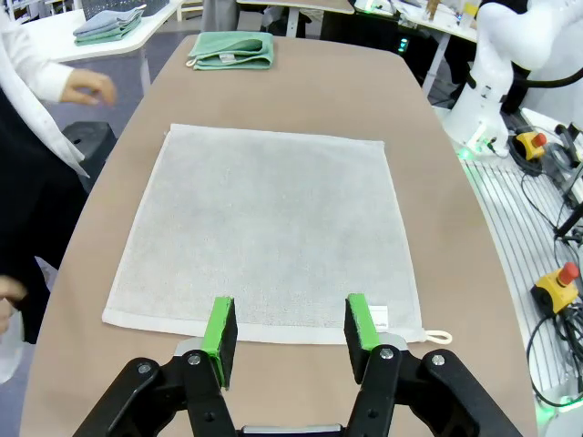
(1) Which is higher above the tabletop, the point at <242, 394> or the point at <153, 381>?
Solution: the point at <153, 381>
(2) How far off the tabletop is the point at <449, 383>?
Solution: ~23.9 cm
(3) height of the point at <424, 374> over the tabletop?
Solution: ~23.2 cm
